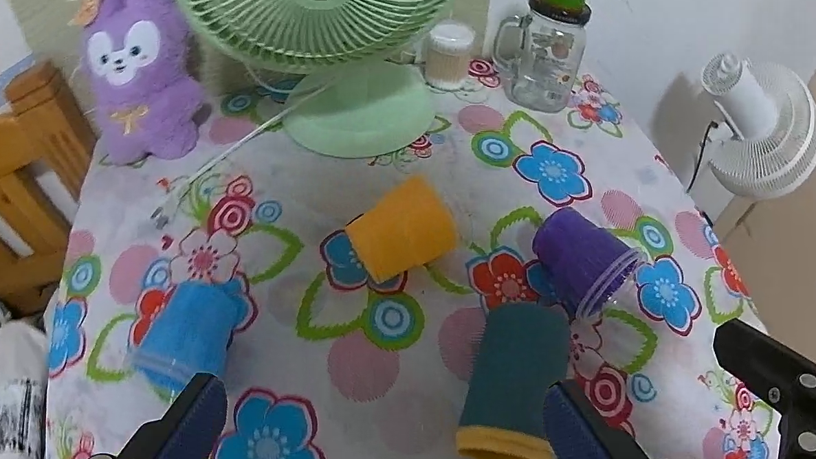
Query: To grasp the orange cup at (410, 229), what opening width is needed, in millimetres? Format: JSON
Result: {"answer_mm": 74}
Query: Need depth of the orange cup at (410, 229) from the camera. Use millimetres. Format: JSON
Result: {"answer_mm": 312}
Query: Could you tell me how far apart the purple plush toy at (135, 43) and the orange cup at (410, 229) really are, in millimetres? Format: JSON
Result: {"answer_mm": 342}
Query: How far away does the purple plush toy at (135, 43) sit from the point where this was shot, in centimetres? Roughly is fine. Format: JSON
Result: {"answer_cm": 34}
